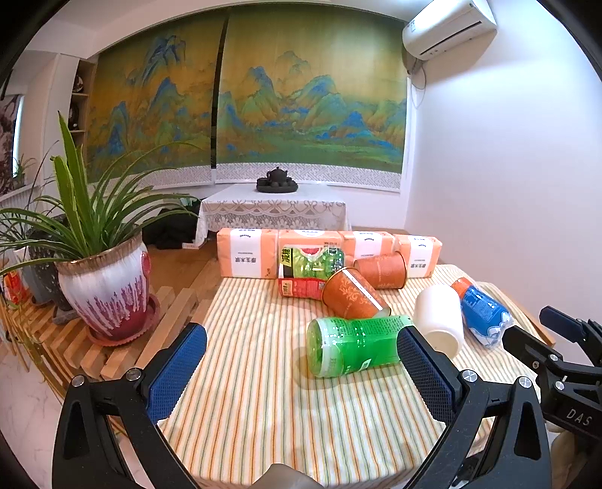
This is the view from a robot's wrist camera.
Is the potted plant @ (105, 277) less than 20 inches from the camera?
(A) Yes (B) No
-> (A) Yes
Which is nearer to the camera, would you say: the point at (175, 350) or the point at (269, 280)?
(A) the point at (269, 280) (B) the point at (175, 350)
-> (B) the point at (175, 350)
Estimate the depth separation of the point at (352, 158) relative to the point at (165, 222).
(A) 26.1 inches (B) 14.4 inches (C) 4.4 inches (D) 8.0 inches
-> (B) 14.4 inches
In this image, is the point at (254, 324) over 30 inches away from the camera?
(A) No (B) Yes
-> (A) No
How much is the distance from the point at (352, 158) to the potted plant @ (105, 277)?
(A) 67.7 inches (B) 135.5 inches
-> (A) 67.7 inches
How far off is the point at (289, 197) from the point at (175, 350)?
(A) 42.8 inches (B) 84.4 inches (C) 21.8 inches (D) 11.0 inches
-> (A) 42.8 inches
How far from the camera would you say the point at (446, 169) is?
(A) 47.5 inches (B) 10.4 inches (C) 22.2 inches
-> (A) 47.5 inches
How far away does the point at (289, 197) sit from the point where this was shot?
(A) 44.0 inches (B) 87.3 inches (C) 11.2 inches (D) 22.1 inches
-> (A) 44.0 inches
